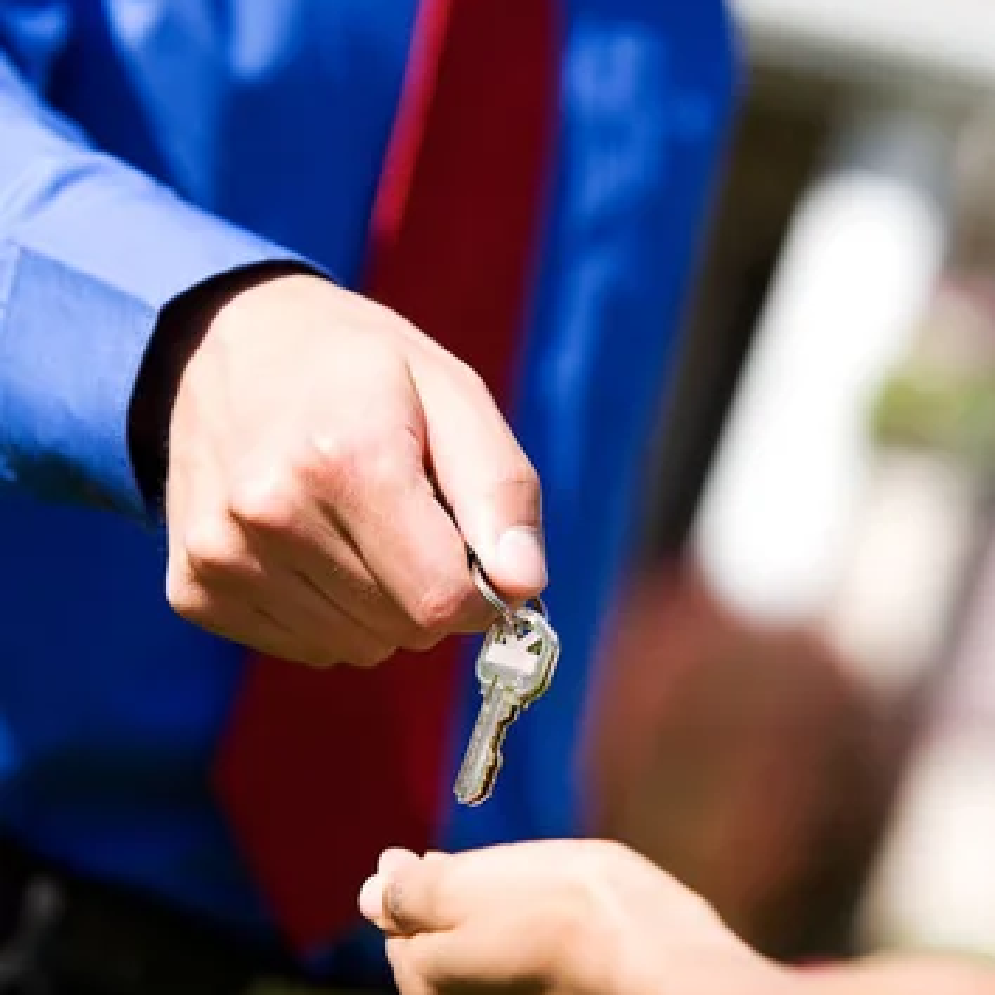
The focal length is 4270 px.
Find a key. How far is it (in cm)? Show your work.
Location: (504, 692)
Endpoints: (465, 805), (535, 608)
Apparent size = sqrt((535 - 465)^2 + (805 - 608)^2) = 209 px
Real size ≈ 5.5 cm
Distance = focal length * real size / apparent size = 4270 * 5.5 / 209 = 112.4 cm
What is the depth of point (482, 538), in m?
1.092
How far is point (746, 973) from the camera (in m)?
1.020
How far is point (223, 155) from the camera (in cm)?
150.5
